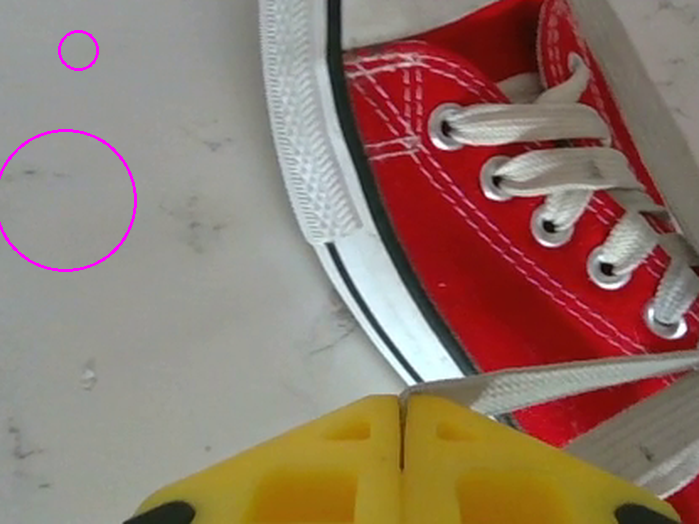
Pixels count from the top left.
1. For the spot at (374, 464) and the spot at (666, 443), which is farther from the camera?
spot at (666, 443)
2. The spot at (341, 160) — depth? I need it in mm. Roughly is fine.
135
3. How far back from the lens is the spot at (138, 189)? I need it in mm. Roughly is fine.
142
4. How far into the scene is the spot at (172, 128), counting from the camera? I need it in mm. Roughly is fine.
147
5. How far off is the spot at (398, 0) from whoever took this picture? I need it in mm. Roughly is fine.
131
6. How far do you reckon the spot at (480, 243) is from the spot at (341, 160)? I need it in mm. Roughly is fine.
36
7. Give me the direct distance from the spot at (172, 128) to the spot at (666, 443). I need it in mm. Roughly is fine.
116
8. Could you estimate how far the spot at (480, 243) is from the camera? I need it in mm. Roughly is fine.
143
